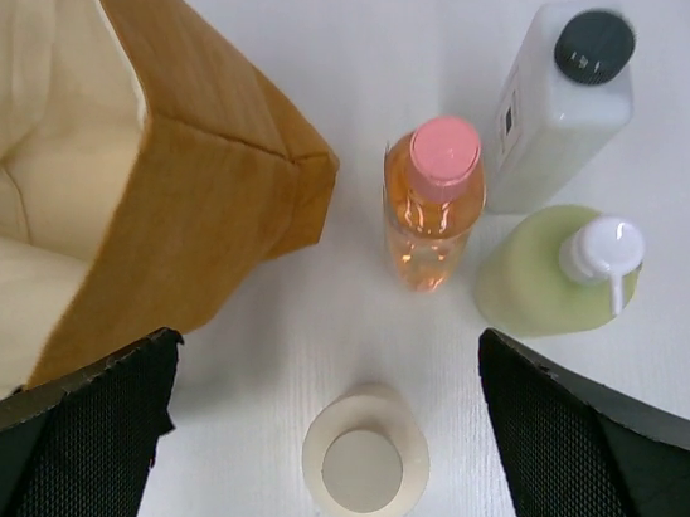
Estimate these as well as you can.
1. How far from the camera would you say the orange bottle is (centimetres)? A rough figure will do. Number only.
23
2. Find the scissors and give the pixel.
no scissors in view
3. Find a cream cylinder. Give the pixel, then the depth in centimetres.
(x=363, y=468), 23 centimetres
4. Find the canvas bag. Give the pixel, then the depth in centimetres.
(x=212, y=190), 20 centimetres
